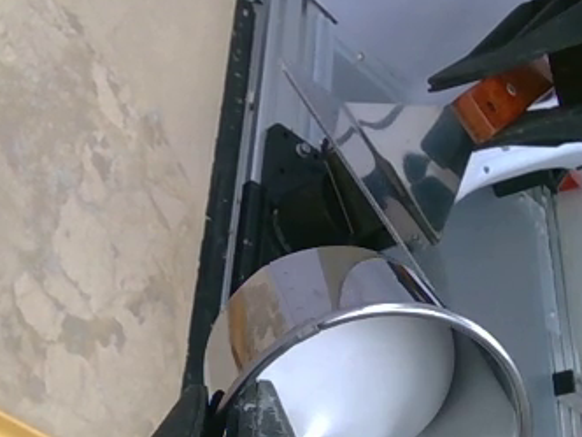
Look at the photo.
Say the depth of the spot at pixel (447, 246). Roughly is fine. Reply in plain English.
Approximately 841 mm.
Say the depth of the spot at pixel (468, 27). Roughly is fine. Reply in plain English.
Approximately 833 mm.
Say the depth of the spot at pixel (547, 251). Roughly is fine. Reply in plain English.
Approximately 1046 mm.
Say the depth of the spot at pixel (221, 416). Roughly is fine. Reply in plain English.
Approximately 128 mm.
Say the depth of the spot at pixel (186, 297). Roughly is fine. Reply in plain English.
Approximately 543 mm.
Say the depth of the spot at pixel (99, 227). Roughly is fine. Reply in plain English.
Approximately 506 mm.
